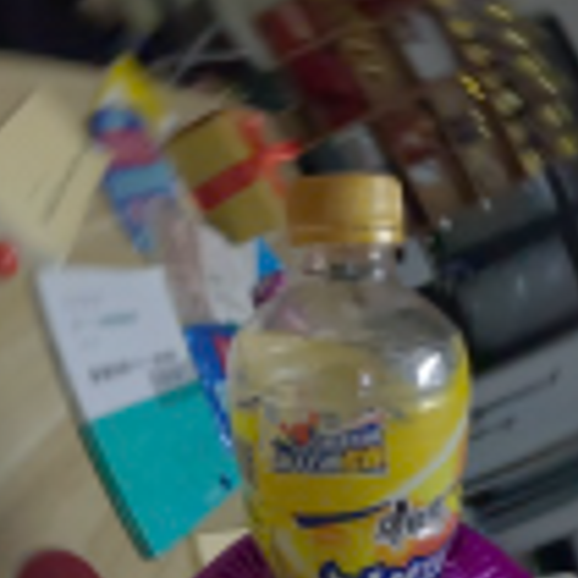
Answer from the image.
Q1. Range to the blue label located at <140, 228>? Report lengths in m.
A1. That's 0.58 m.

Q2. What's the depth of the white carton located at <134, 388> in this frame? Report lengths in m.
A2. 0.44 m or so.

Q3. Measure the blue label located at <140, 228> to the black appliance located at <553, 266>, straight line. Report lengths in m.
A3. Roughly 3.47 m.

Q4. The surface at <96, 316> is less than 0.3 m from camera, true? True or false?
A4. False

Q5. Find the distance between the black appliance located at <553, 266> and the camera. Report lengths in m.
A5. The camera is 3.27 m from the black appliance located at <553, 266>.

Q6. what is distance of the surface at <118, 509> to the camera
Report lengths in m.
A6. It's about 0.35 m away.

